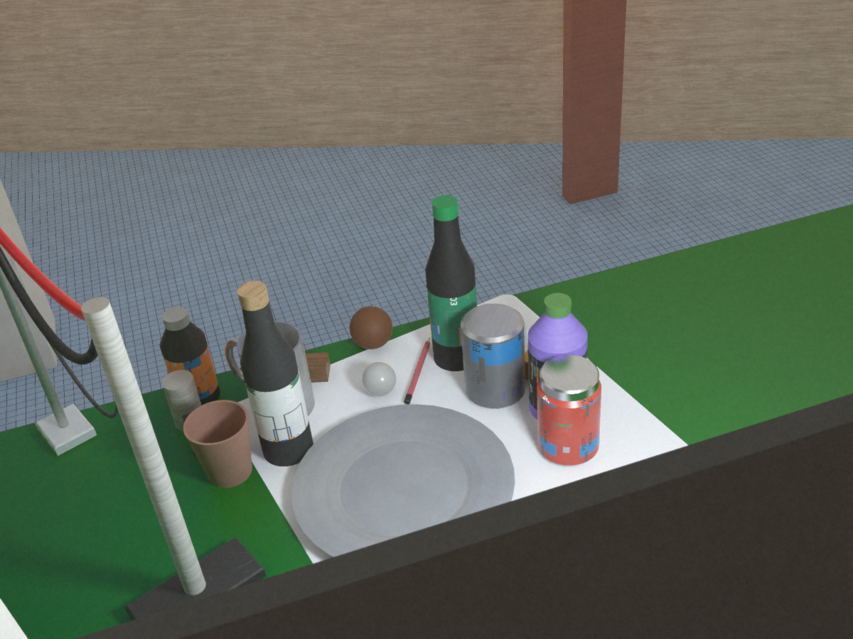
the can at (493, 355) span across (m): 0.07
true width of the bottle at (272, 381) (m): 0.06
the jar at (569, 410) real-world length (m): 0.12
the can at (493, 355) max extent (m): 0.13
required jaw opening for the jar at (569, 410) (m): 0.07
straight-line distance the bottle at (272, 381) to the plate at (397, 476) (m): 0.18
